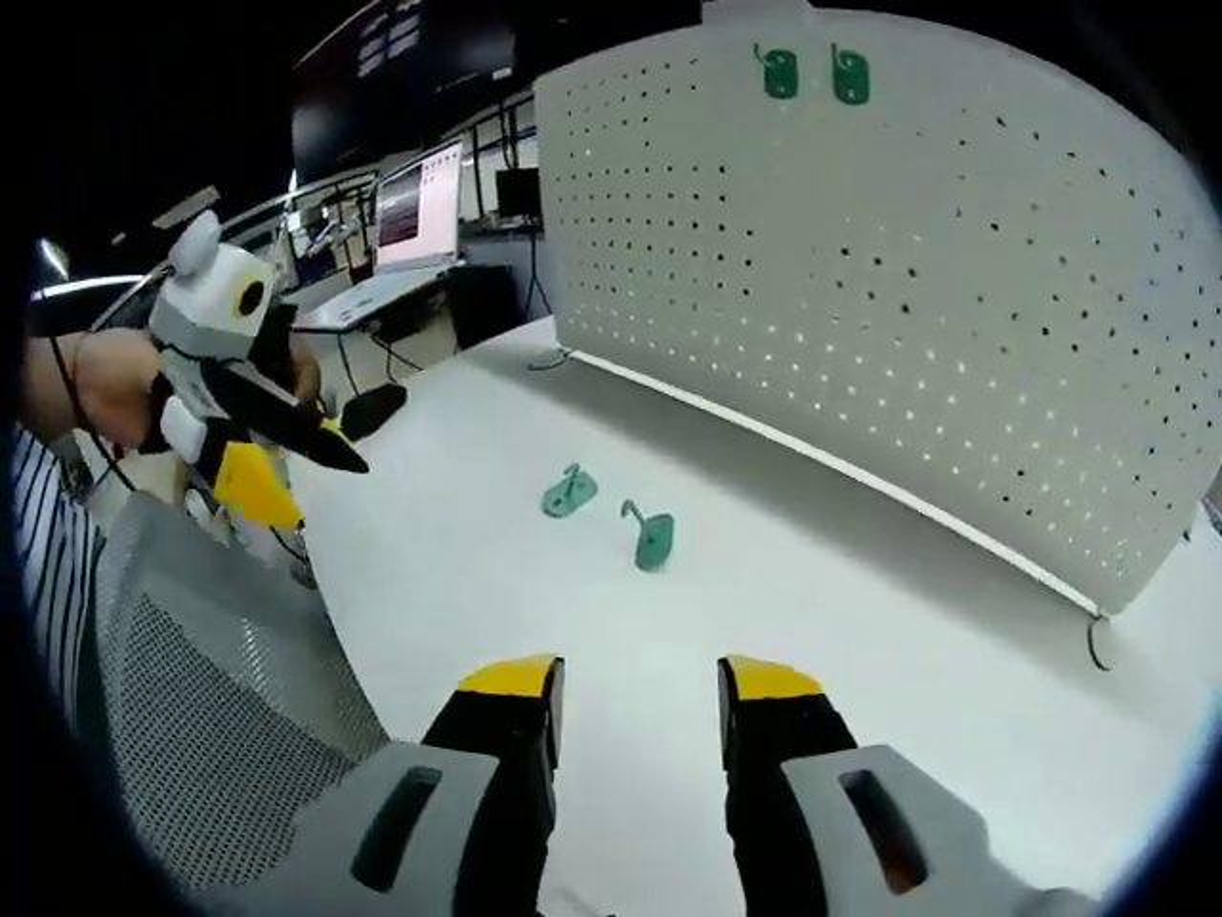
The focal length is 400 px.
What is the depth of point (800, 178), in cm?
21.4
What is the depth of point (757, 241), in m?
0.267
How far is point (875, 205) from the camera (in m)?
0.190
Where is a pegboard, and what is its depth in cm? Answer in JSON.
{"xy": [951, 277], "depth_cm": 17.9}
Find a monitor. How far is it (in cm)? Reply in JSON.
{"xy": [417, 195], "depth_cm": 56.0}
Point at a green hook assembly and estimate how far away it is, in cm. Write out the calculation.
Pixel: (575, 491)
Edges: (547, 515), (588, 474)
Size in pixels = sqrt((588 - 547)^2 + (515 - 474)^2) = 58 px
True size ≈ 4.5 cm
Depth = focal length * true size / size in pixels = 400 * 4.5 / 58 = 31.0 cm
